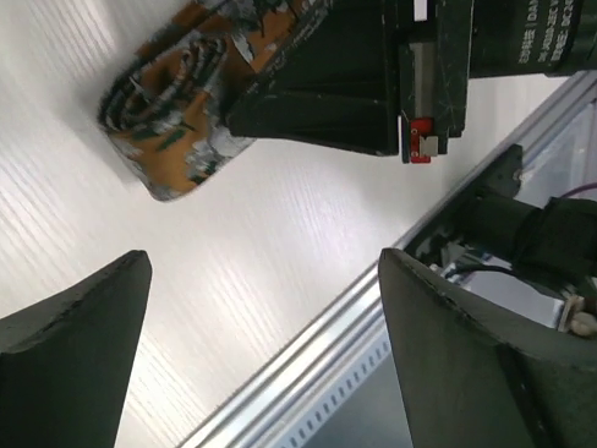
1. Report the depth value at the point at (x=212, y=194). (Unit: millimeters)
~294 mm.
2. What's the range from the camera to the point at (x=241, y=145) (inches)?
~9.8 in.
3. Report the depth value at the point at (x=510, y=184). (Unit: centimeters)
~56.2 cm.
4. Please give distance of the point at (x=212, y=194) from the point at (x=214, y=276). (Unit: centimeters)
~6.0 cm.
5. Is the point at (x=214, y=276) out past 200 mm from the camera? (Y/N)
Y.
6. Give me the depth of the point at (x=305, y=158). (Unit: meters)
~0.338 m.
